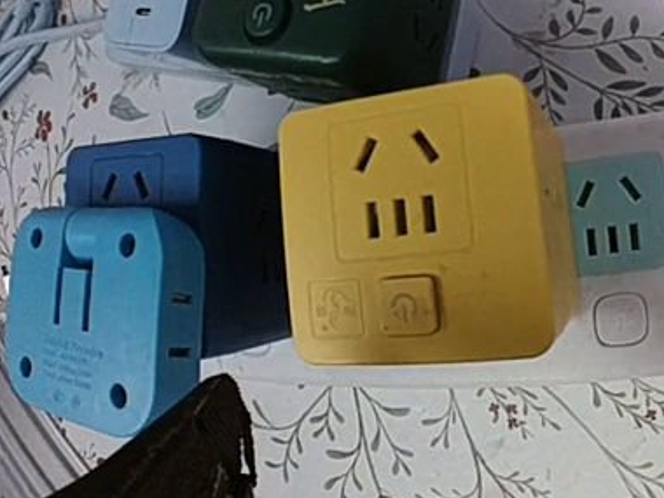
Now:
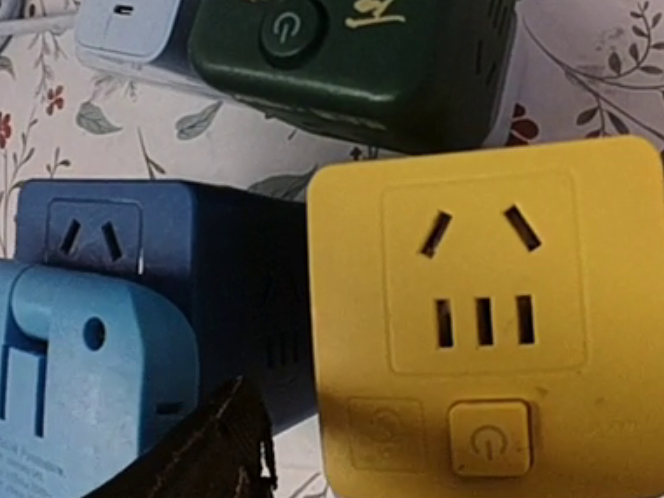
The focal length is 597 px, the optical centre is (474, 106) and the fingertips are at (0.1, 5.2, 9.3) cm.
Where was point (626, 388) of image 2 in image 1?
[504, 263]
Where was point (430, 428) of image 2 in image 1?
[365, 301]
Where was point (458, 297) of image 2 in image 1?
[382, 200]
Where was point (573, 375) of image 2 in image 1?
[464, 254]
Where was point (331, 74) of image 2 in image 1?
[294, 46]
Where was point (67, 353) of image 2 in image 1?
[107, 264]
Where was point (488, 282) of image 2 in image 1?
[402, 187]
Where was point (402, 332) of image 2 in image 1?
[344, 229]
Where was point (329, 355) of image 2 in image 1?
[295, 251]
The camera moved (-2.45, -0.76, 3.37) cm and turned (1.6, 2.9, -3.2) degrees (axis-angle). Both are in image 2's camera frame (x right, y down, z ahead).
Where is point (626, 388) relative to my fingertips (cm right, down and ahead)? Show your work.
In image 1: (504, 263)
Lens distortion: too large to triangulate
Depth ≈ 8.1 cm
Right of the camera ≈ 2.3 cm
Down from the camera ≈ 4.2 cm
From the fingertips = (right, down, depth) - fingertips = (2.3, 4.2, 8.1) - (0.1, 5.2, 9.3) = (2.2, -1.0, -1.2) cm
Between the fingers? maybe
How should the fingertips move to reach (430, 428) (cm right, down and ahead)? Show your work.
In image 1: (365, 301)
Lens distortion: too large to triangulate
Depth ≈ 8.4 cm
Right of the camera ≈ -0.7 cm
Down from the camera ≈ 5.1 cm
From the fingertips = (right, down, depth) - fingertips = (-0.7, 5.1, 8.4) - (0.1, 5.2, 9.3) = (-0.8, -0.1, -0.9) cm
Between the fingers? yes
